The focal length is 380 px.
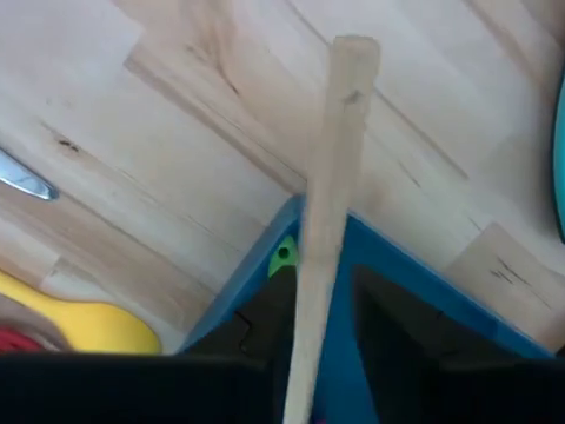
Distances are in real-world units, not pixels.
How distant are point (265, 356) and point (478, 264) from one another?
0.700ft

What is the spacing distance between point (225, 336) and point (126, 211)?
171 millimetres

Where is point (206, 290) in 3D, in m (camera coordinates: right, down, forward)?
(-0.046, 0.047, 0.231)

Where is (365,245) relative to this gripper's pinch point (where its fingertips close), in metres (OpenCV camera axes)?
(0.036, 0.001, 0.112)

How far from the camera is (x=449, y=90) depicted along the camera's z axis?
201mm

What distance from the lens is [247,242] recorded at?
222 mm

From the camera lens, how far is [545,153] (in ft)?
0.696

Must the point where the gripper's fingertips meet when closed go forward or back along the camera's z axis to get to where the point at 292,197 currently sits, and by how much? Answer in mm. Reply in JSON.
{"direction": "forward", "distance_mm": 106}

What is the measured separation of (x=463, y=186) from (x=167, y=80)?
0.565 ft

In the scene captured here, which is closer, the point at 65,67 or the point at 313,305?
the point at 313,305

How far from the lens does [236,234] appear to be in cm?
22.1

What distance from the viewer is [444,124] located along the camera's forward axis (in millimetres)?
206

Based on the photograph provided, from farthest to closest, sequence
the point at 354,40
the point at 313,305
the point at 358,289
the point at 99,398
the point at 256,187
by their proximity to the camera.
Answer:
the point at 256,187
the point at 354,40
the point at 313,305
the point at 358,289
the point at 99,398

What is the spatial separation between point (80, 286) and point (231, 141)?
126mm

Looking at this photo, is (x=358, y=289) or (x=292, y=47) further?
(x=292, y=47)

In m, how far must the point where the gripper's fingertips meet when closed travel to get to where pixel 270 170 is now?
0.112

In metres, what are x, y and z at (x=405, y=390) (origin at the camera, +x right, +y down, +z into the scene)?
(0.023, 0.033, 0.069)

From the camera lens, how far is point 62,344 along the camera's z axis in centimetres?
23.6

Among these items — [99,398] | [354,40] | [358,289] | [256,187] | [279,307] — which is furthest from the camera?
[256,187]

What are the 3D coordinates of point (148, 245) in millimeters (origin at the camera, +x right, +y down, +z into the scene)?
(-77, 19, 221)

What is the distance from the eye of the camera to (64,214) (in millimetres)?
214

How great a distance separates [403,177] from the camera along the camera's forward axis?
0.702 ft

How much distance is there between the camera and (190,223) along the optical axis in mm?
218

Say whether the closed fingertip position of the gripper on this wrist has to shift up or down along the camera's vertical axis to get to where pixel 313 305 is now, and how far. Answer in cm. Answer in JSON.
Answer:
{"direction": "down", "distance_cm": 2.2}

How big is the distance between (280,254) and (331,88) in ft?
0.311

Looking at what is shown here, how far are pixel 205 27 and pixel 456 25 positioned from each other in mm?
127

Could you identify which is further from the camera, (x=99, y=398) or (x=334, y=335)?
(x=334, y=335)
